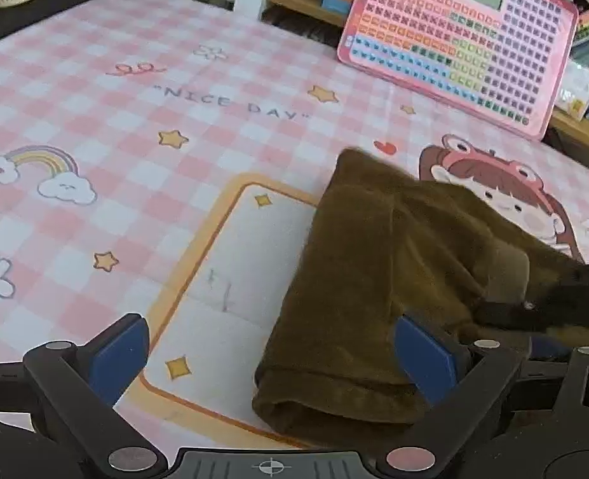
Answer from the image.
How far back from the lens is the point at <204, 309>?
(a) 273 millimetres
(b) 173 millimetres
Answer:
a
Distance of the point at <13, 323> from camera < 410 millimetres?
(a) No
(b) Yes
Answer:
b
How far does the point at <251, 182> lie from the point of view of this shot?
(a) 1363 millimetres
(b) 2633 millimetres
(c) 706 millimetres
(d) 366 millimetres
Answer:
d
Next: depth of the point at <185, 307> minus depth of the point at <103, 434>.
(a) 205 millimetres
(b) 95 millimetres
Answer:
a
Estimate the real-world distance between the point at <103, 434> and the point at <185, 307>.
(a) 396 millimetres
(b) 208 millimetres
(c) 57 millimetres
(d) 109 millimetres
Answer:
b
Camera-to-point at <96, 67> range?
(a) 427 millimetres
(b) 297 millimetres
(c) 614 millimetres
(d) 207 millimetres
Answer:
a
